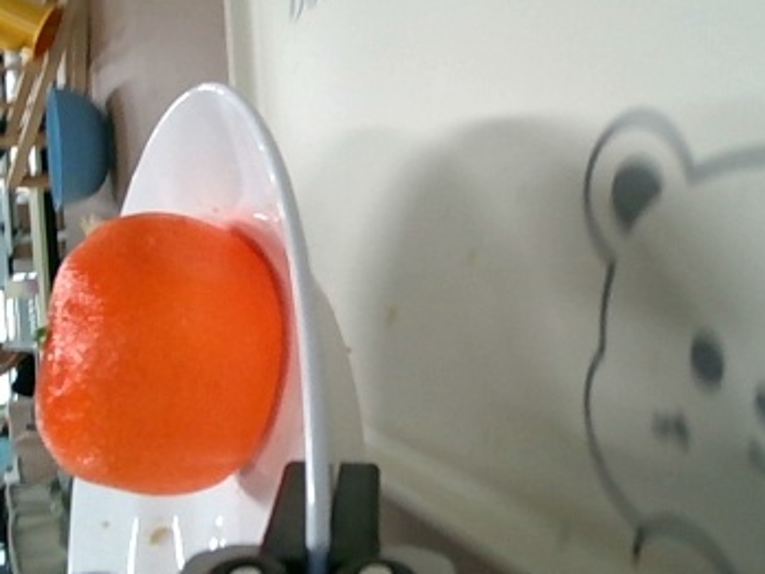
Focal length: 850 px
The distance from the camera to the orange is 19.1 centimeters.
To fit around the orange, the fingers should spread 5.5 centimeters.
The estimated depth of the glossy blue bowl from the camera is 88.5 centimeters.
